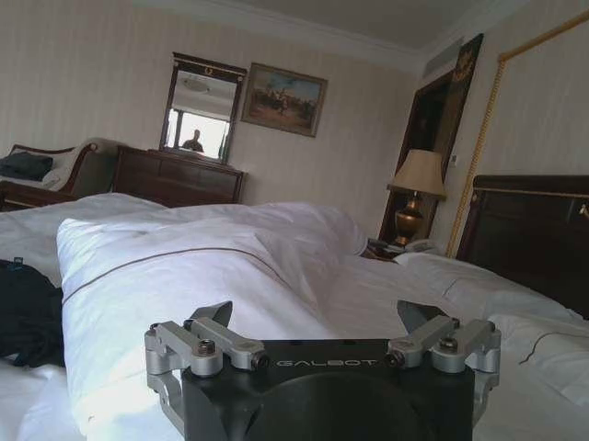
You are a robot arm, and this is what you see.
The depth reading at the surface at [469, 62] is nine feet.
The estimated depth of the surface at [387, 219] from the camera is thirteen feet.
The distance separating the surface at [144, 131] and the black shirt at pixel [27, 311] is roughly twelve feet.
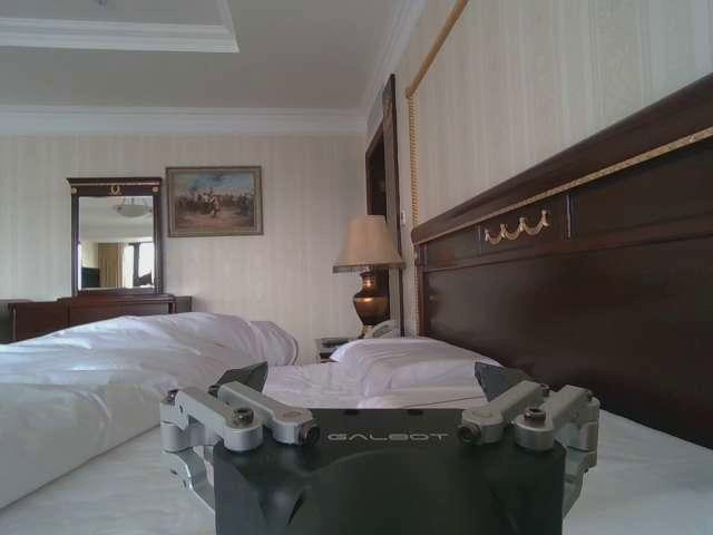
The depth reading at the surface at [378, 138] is eleven feet.
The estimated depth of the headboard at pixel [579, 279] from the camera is three feet.
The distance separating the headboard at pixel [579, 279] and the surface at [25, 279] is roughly thirteen feet.
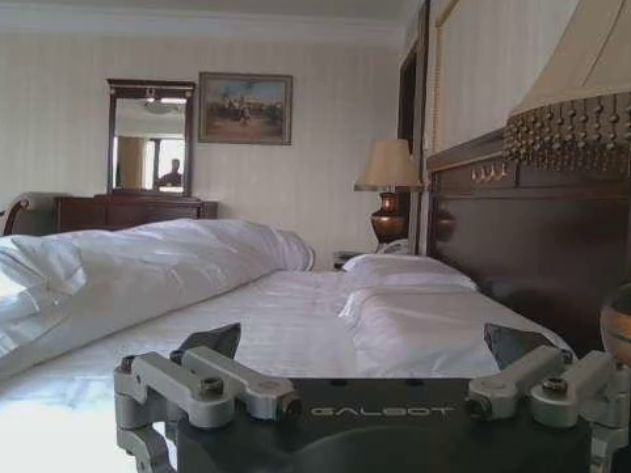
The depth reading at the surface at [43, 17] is fourteen feet.
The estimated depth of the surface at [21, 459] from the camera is three feet.
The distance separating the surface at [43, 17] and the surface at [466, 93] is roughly thirteen feet.
